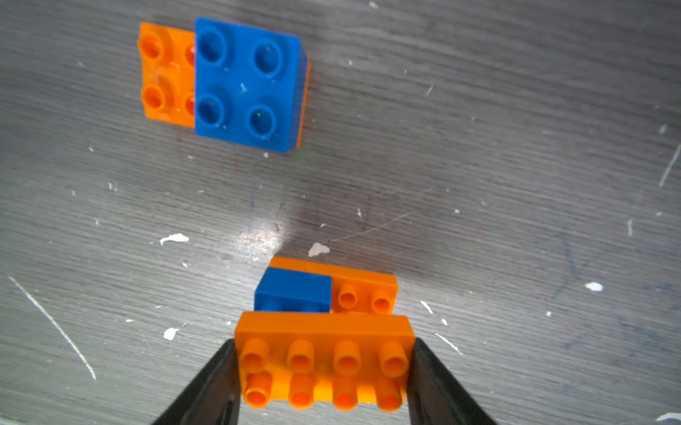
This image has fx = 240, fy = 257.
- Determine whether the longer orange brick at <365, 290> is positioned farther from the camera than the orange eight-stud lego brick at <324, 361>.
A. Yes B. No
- A. Yes
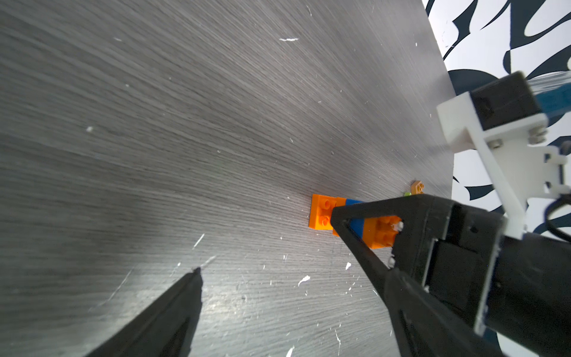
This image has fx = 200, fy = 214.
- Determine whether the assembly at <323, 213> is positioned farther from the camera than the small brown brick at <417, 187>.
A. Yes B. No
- B. No
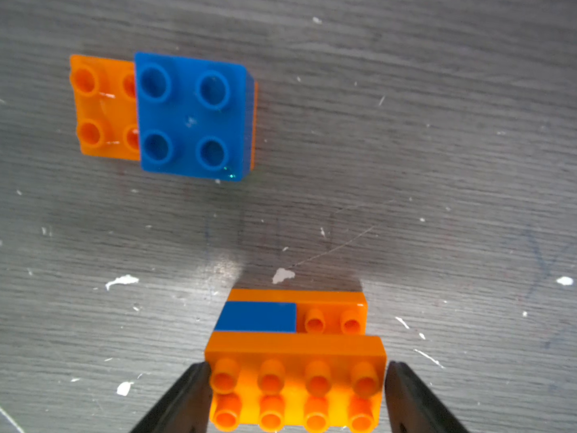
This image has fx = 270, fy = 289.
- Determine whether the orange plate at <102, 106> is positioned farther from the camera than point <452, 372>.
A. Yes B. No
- B. No
